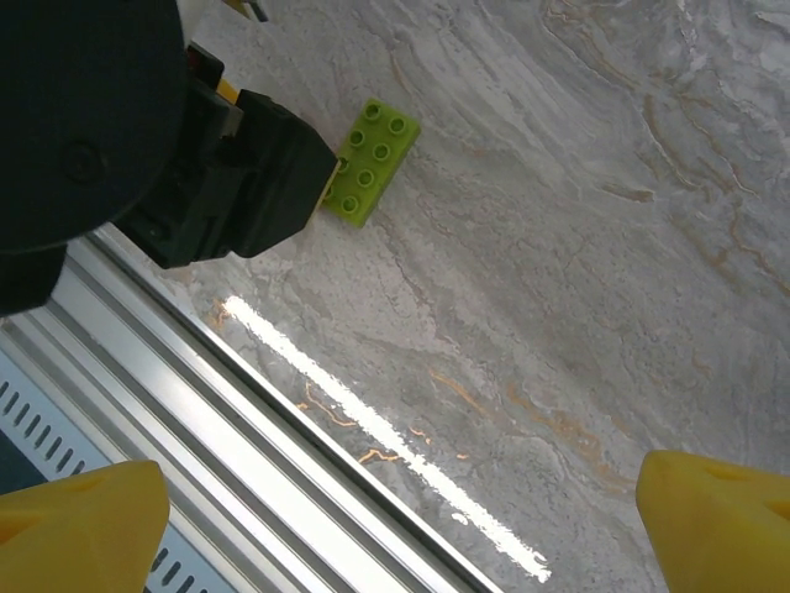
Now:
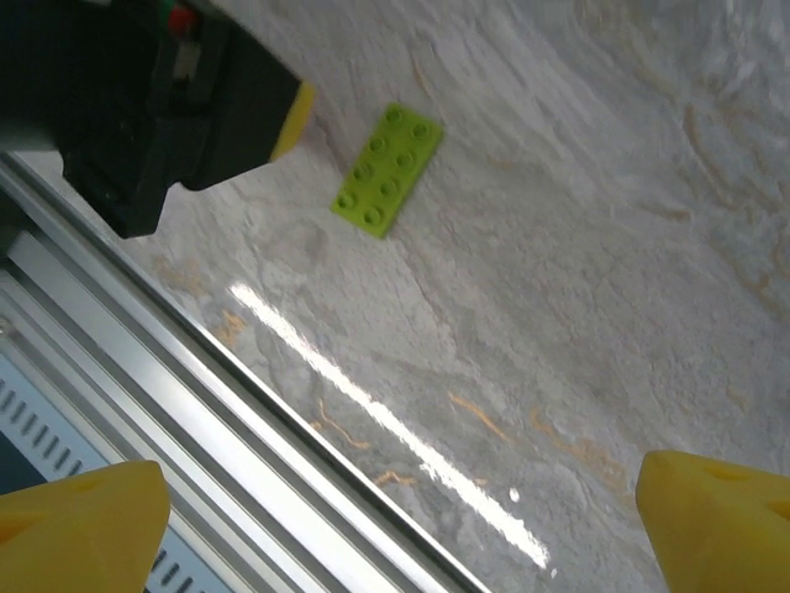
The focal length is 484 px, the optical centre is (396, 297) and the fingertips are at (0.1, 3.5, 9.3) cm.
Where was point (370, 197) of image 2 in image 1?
[350, 187]
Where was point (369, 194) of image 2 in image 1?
[349, 184]
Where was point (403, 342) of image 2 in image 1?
[385, 323]
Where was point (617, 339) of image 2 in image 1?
[588, 314]
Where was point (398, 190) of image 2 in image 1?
[377, 180]
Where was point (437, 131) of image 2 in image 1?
[414, 124]
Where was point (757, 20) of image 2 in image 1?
[706, 17]
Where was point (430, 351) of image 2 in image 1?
[411, 331]
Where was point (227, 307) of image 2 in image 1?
[217, 294]
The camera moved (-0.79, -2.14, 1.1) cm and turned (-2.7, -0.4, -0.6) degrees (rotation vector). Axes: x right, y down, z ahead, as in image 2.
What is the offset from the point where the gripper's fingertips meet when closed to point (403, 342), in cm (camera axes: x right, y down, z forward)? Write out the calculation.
In image 1: (385, 323)
Lens distortion: small
Without the rotation = (385, 323) rotated by (2.7, 0.4, 0.6) degrees = (388, 300)
Parallax in y = 300 − 342 = -42 px
Pixels from centre = 300 − 297 = 3 px
Depth = (focal length × move down − pixels from centre × move ahead) ÷ parallax = (484 × (-2.14) − 3 × 1.1) ÷ (-42) = (-1035.76 − 3.3) ÷ (-42) = -1039.06 ÷ (-42) = 24.7 cm
Right of the camera = (x − centre x) × depth ÷ focal length = (403 − 396) × 24.7 ÷ 484 = 0.4 cm
Down from the camera = (y − centre y) × depth ÷ focal length = (342 − 297) × 24.7 ÷ 484 = 2.3 cm
Offset = (right, down, depth) − fingertips = (0.4, 2.3, 24.7) − (0.1, 3.5, 9.3) = (0.3, -1.2, 15.4) cm
Would closing now pinch that exact spot? no
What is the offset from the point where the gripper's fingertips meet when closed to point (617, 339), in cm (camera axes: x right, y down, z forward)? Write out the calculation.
In image 1: (588, 314)
Lens distortion: small
Without the rotation = (588, 314) rotated by (2.7, 0.4, 0.6) degrees = (592, 293)
Parallax in y = 293 − 339 = -46 px
Pixels from centre = 293 − 297 = -4 px
Depth = (focal length × move down − pixels from centre × move ahead) ÷ parallax = (484 × (-2.14) − (-4) × 1.1) ÷ (-46) = (-1035.76 − (-4.4)) ÷ (-46) = -1031.36 ÷ (-46) = 22.4 cm
Right of the camera = (x − centre x) × depth ÷ focal length = (617 − 396) × 22.4 ÷ 484 = 10.2 cm
Down from the camera = (y − centre y) × depth ÷ focal length = (339 − 297) × 22.4 ÷ 484 = 1.9 cm
Offset = (right, down, depth) − fingertips = (10.2, 1.9, 22.4) − (0.1, 3.5, 9.3) = (10.1, -1.6, 13.1) cm
Would closing now pinch that exact spot? no
